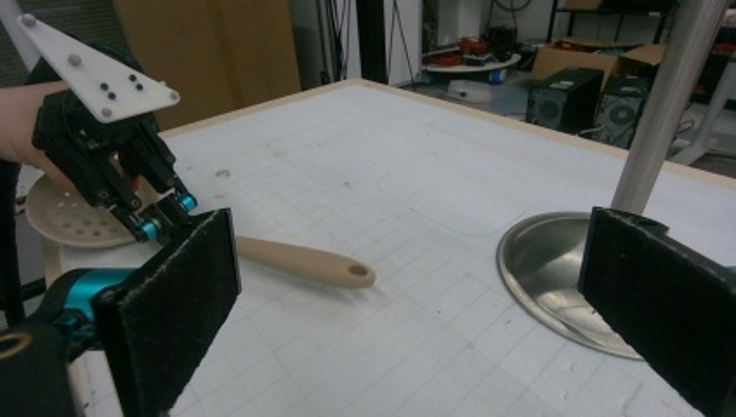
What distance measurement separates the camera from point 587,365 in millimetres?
213

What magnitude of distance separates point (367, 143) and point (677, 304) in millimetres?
443

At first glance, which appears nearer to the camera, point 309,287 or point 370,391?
point 370,391

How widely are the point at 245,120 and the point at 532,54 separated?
2.999 meters

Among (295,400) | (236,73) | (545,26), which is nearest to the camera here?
(295,400)

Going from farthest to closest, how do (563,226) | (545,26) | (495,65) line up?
1. (545,26)
2. (495,65)
3. (563,226)

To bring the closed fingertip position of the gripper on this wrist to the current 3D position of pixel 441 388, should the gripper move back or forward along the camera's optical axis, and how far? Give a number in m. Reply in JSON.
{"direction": "forward", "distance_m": 0.096}

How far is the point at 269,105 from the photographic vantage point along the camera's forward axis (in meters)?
0.664

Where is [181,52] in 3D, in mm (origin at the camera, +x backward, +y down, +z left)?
(-1785, -737, 886)

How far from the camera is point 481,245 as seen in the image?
1.009ft

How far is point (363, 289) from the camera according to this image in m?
0.275

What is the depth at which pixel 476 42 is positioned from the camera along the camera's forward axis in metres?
2.883

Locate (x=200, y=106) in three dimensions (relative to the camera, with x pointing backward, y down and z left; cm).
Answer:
(-193.4, -52.0, 85.9)

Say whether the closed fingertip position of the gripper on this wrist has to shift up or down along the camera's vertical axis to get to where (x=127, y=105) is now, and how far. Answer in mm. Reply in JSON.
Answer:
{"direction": "up", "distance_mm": 77}

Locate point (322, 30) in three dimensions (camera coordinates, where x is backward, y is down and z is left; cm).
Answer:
(-212.5, -100.2, 25.7)

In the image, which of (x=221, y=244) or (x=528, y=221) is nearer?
(x=221, y=244)

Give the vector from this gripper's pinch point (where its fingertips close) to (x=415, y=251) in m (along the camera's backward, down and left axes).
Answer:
(-0.195, 0.028, -0.030)

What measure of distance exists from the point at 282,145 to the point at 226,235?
0.442 meters

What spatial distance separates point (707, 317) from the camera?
0.062 metres

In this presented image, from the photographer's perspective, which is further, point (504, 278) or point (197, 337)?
point (504, 278)

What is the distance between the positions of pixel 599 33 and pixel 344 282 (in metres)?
3.439

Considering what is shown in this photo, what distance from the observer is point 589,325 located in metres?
0.233

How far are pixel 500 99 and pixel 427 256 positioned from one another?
8.302 ft

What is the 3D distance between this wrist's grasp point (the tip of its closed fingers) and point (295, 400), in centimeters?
14.7

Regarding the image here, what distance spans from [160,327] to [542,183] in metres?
0.386

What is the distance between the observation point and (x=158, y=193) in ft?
1.075

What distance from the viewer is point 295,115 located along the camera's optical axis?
1.992 ft
